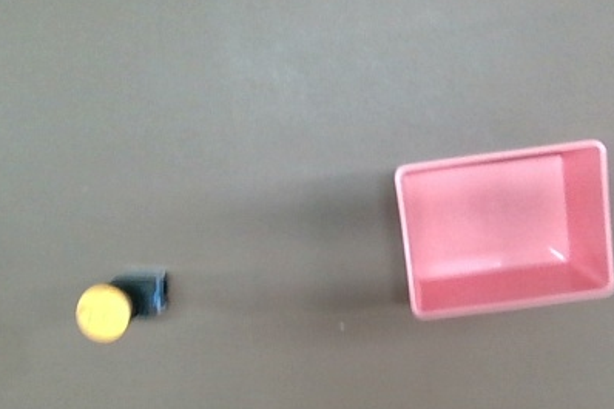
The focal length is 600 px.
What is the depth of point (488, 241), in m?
0.49
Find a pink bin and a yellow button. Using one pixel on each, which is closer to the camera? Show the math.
Pink bin: pixel (505, 232), depth ≈ 48.6 cm
Yellow button: pixel (104, 309), depth ≈ 41.6 cm
Comparison: 41.6 < 48.6
Answer: yellow button
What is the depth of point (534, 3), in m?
0.46
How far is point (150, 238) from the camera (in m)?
0.49
